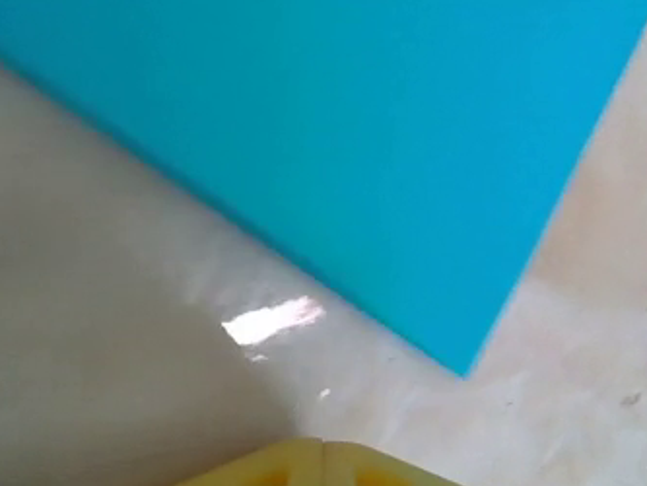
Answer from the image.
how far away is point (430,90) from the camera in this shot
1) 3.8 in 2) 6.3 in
1) 3.8 in
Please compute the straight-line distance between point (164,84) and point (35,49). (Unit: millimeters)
13 mm
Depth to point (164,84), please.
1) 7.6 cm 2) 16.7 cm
1) 7.6 cm
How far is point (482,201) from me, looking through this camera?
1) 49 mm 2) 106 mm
2) 106 mm
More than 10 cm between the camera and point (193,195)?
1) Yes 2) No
2) No
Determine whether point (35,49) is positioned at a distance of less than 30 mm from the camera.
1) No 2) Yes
1) No
